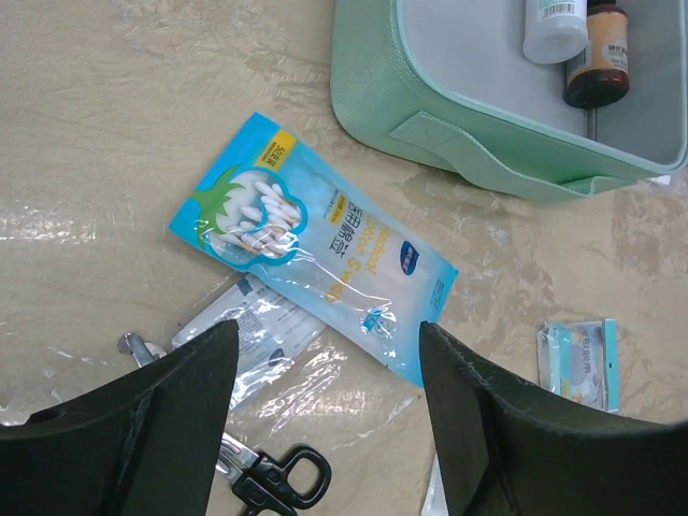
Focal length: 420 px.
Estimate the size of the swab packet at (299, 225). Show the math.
Real size ~ 17.2 cm
Edge pixels: (210, 169), (440, 314)
Size in the image = sqrt((440 - 210)**2 + (314 - 169)**2) = 272 px
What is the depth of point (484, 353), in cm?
30.9
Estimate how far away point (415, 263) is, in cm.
27.6
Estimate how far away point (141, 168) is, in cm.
22.3
